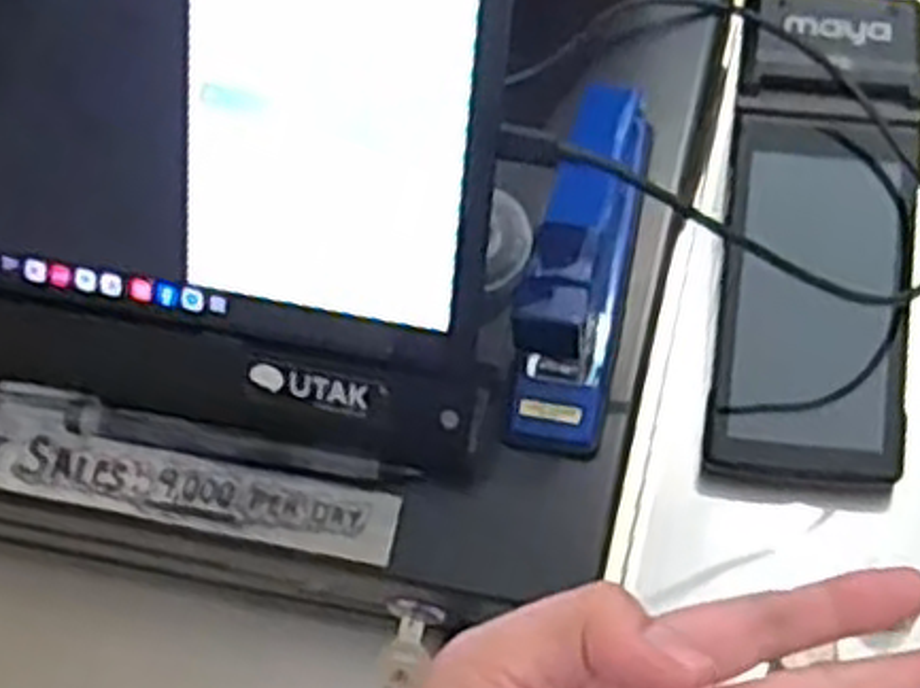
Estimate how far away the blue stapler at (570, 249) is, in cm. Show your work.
Edge pixels: (608, 84), (546, 455)
Real span ≈ 13.0 cm
Span in the image = √((608 - 546)² + (455 - 84)²) = 376 px
Focal length ≈ 1320 px
Distance = focal length · real span / span in the image = 1320 · 13.0 / 376 = 45.6 cm
